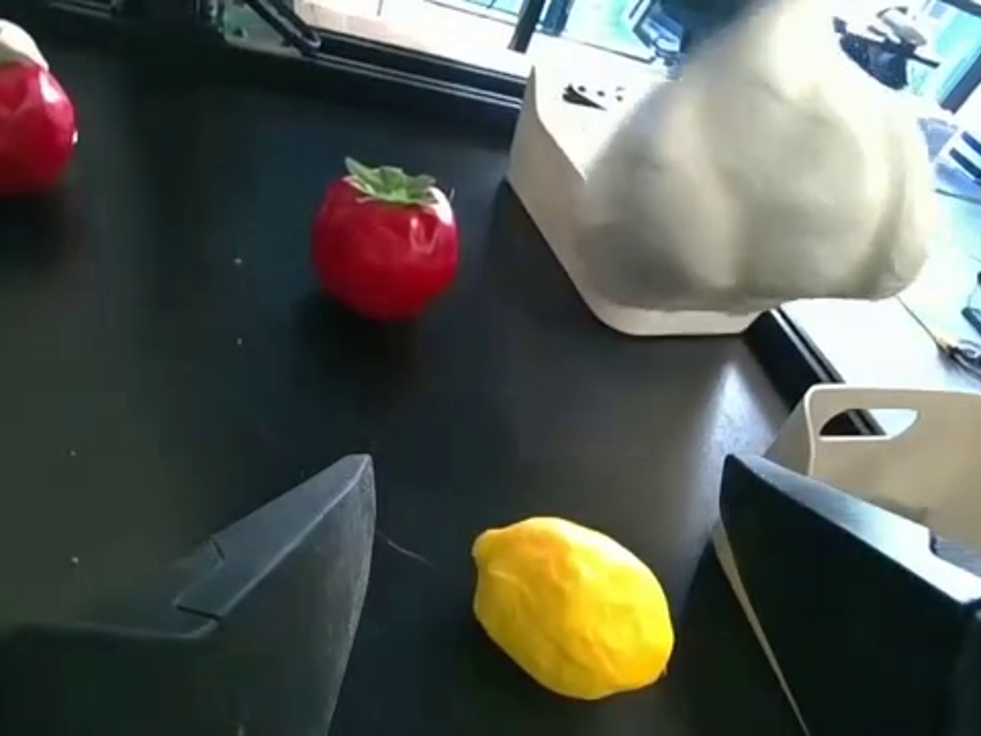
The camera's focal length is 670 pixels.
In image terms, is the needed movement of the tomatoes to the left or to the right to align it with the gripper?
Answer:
right
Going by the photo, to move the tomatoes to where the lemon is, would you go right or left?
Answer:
right
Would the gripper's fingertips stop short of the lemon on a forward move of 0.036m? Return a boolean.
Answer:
true
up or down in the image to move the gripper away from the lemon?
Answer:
up
